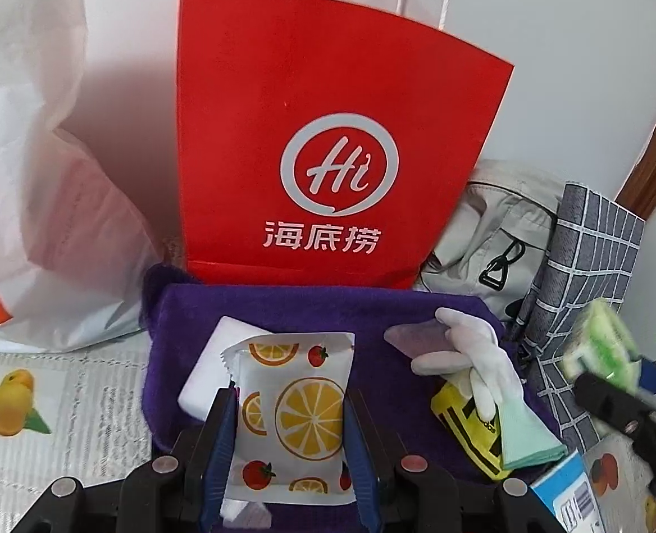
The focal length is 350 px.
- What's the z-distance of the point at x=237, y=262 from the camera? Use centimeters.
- 29.0 cm.
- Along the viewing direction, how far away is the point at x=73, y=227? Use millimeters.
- 171 mm.
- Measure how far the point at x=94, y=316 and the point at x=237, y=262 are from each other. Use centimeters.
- 12.9 cm.
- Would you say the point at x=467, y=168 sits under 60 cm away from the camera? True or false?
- True.
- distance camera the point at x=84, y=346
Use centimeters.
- 22.4 cm.
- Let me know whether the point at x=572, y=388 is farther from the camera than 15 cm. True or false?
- True.
